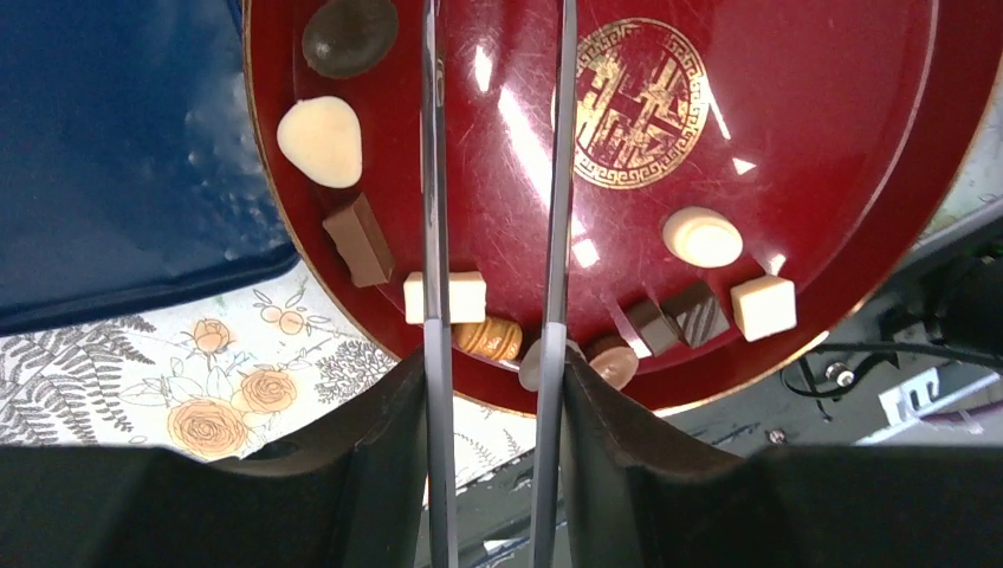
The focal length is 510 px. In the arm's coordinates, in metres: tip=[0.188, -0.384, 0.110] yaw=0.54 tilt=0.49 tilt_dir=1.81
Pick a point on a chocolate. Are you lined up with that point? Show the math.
Chocolate: pixel (353, 227)
Where the gripper would land: (467, 248)
Offset right in the image: about -0.048 m
Offset up in the image: about 0.017 m
Image right, in the arm's axes = (cos(yaw), sin(yaw)) = (cos(0.54), sin(0.54)) = (0.858, 0.514)
Image up, in the arm's axes = (-sin(yaw), cos(yaw)) = (-0.514, 0.858)
Move = offset right * image right + offset up * image up = -0.048 * (0.858, 0.514) + 0.017 * (-0.514, 0.858) = (-0.050, -0.010) m
New position = tip + move = (0.188, -0.384) + (-0.050, -0.010) = (0.138, -0.394) m
Length of the move = sqrt((-0.050)^2 + (-0.010)^2) = 0.051 m
Lined up (within 0.02 m)? 0.051 >= 0.02, so no
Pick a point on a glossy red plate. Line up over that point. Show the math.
Glossy red plate: pixel (784, 113)
Where the gripper would land: (467, 248)
Offset right in the image: about 0.146 m
Offset up in the image: about 0.059 m
Image right, in the arm's axes = (cos(yaw), sin(yaw)) = (cos(0.54), sin(0.54)) = (0.858, 0.514)
Image up, in the arm's axes = (-sin(yaw), cos(yaw)) = (-0.514, 0.858)
Move = offset right * image right + offset up * image up = 0.146 * (0.858, 0.514) + 0.059 * (-0.514, 0.858) = (0.095, 0.126) m
New position = tip + move = (0.188, -0.384) + (0.095, 0.126) = (0.283, -0.258) m
Length of the move = sqrt(0.095^2 + 0.126^2) = 0.158 m
Lined up already (within 0.02 m)? 0.158 >= 0.02, so no
